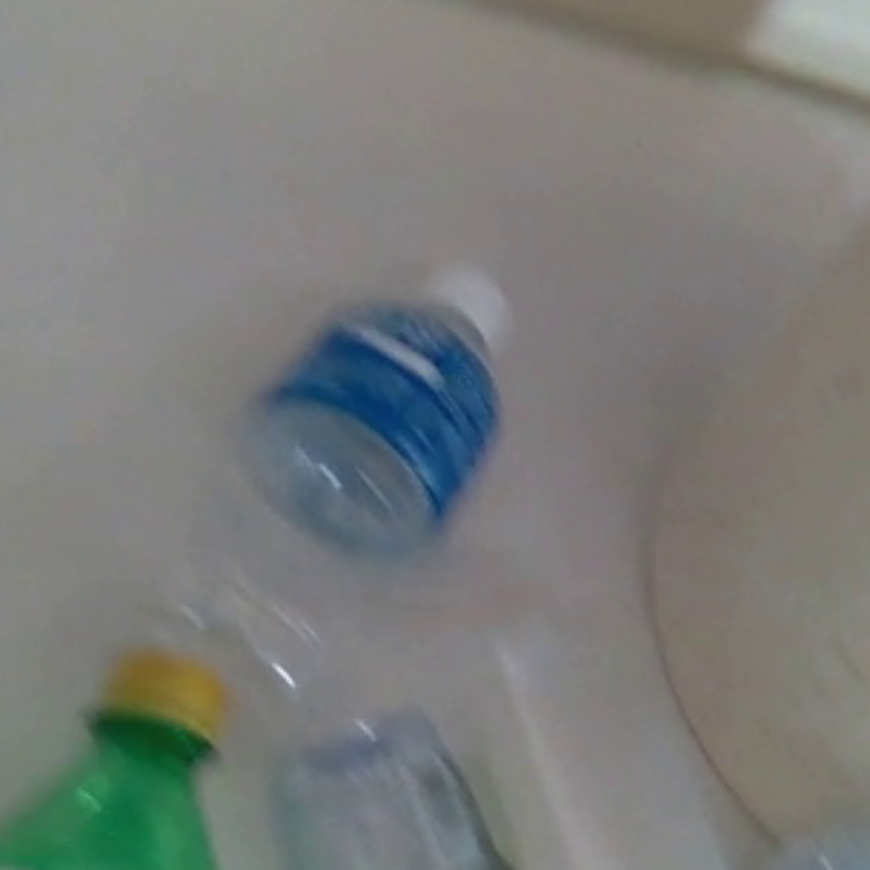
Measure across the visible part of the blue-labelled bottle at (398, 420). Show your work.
Real size ≈ 5.8 cm
Endpoints: (297, 361), (477, 467)
Size in pixels = √((477 - 297)² + (467 - 361)²) = 209 px
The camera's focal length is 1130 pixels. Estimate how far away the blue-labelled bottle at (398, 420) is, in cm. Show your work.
Distance from the camera = focal length · real size / size in pixels = 1130 · 5.8 / 209 = 31.4 cm
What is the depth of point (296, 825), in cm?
28.7
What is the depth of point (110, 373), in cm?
34.8
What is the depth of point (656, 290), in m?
0.46
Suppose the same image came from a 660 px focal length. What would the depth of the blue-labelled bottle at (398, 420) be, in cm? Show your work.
Distance from the camera = focal length · real size / size in pixels = 660 · 5.8 / 209 = 18.3 cm
